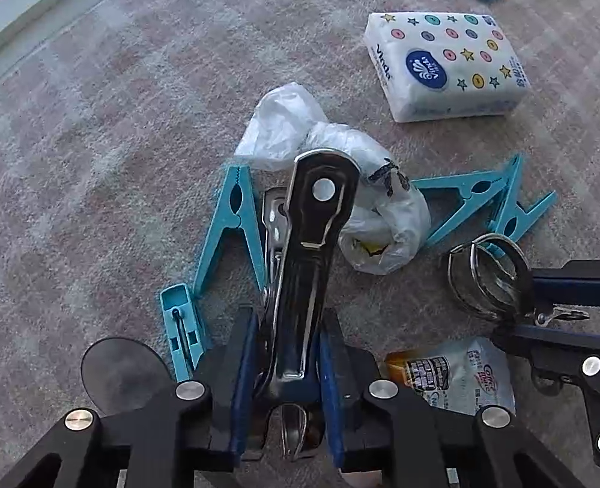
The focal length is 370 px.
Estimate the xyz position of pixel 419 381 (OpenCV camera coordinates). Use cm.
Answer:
(4.5, 5.3, 12.9)

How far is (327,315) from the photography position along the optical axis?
0.119 metres

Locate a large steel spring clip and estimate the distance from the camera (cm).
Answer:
(312, 235), 10.5 cm

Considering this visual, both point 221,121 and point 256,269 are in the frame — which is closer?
point 256,269

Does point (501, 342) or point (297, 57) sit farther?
point (297, 57)

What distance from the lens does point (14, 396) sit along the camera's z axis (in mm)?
129

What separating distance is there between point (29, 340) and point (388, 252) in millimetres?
164

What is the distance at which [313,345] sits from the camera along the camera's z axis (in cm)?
10.8

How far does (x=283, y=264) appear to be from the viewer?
4.20 inches

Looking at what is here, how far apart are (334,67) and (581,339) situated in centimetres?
16.4

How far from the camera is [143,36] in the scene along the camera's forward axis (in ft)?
0.557

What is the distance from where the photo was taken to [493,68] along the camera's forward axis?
5.62 inches

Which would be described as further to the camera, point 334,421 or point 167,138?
point 167,138

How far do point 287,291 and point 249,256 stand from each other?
4.6 cm

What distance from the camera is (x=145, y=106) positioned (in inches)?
6.34

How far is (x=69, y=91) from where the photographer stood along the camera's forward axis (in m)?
0.162

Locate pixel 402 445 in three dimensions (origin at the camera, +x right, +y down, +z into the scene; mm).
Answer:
(21, 41, 65)

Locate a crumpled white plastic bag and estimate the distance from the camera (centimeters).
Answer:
[404,217], 12.6 centimeters

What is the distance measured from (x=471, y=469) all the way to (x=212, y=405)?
6.0cm

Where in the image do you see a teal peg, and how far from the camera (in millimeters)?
[235,218], 140 millimeters
